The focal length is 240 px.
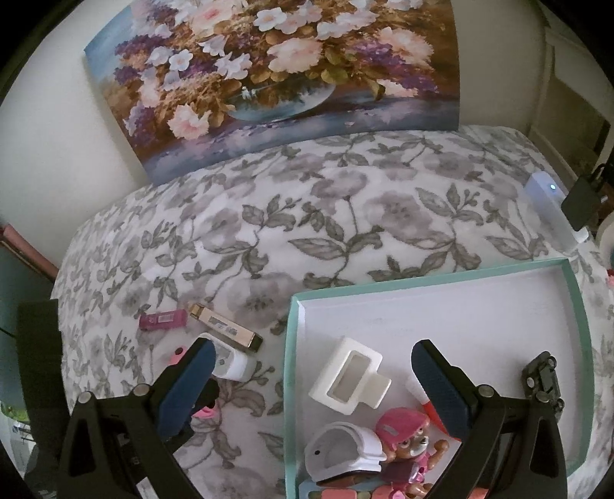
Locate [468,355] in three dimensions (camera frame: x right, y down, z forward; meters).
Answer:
(0.131, 0.070, 0.156)

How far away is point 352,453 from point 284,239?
0.712 feet

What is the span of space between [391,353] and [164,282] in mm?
278

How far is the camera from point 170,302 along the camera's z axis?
0.823ft

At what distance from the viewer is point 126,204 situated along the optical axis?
1.374ft

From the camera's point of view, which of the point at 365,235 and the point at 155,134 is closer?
the point at 365,235

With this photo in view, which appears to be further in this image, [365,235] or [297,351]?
[365,235]

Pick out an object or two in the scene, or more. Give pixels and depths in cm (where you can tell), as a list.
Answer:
- wristband (178, 354)
- black toy car (541, 377)
- flower painting (268, 77): 25.1 cm
- pink toy pup (403, 433): 11.3 cm
- white clip (351, 376): 15.1 cm
- teal tray (293, 345): 17.5 cm

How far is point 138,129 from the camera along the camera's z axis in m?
0.293

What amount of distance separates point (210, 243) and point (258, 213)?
0.071 m

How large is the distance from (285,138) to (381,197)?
19.6 centimetres

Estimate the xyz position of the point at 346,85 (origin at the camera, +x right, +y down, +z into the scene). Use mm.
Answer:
(51, -265, 259)

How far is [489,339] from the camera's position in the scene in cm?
15.6

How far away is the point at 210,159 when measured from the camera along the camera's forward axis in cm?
36.3

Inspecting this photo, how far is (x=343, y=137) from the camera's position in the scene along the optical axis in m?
0.322

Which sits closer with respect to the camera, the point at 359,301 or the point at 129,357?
the point at 359,301

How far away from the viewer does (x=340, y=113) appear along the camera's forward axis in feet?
0.976

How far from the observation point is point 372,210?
0.245 meters
